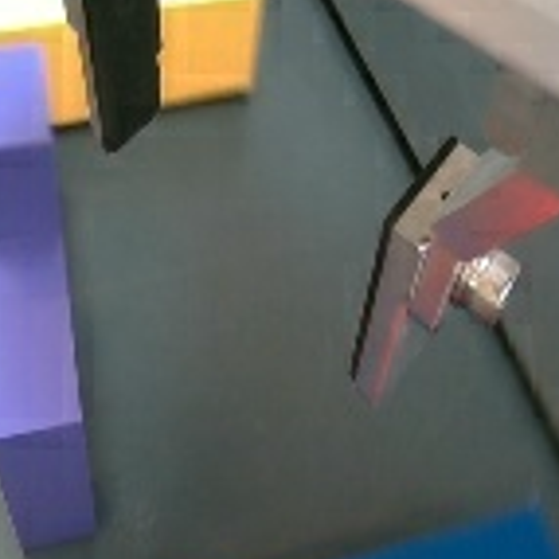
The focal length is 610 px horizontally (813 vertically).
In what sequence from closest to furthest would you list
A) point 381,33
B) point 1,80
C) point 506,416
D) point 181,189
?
1. point 1,80
2. point 506,416
3. point 181,189
4. point 381,33

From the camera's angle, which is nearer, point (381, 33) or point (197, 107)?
point (197, 107)

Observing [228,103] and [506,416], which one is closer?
[506,416]

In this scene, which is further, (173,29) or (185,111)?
(185,111)

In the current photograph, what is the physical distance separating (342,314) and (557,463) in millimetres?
111

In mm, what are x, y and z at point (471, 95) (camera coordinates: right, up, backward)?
(104, 75, -357)

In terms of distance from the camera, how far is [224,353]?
0.290m

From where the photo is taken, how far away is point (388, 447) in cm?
27.9

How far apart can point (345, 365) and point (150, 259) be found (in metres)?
0.106

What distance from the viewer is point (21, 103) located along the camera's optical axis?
0.205 meters

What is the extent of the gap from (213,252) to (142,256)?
0.037 meters

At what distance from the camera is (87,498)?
21.6cm

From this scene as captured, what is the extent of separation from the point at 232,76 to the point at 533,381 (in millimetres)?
210

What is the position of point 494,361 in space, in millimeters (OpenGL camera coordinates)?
(106, -31, -314)

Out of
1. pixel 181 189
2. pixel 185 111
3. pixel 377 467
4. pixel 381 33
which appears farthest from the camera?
pixel 381 33

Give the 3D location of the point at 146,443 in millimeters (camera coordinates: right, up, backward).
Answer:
(-58, -54, -259)

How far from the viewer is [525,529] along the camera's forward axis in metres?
0.228

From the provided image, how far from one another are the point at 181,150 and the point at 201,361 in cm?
11.2

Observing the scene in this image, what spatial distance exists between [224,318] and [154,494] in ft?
0.258

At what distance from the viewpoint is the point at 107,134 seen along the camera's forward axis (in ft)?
0.496

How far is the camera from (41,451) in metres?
0.189

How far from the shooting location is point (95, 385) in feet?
0.883

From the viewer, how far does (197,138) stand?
14.30 inches
